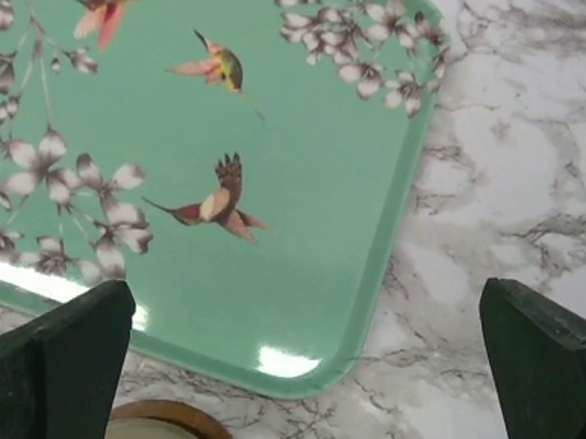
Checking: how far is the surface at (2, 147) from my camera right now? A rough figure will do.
39 cm.

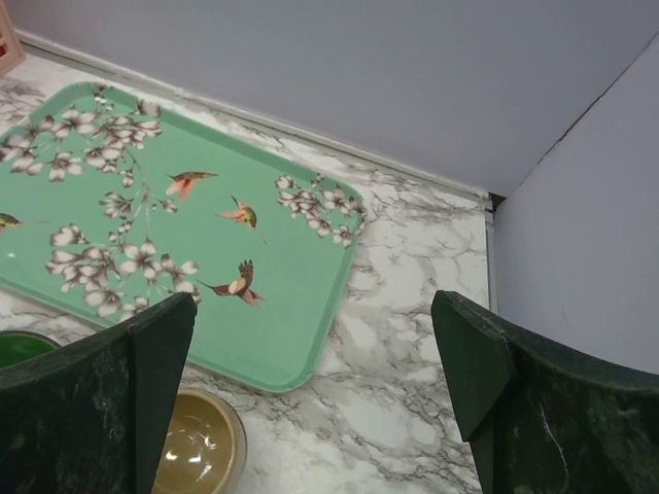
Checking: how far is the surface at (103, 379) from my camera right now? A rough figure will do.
9 cm.

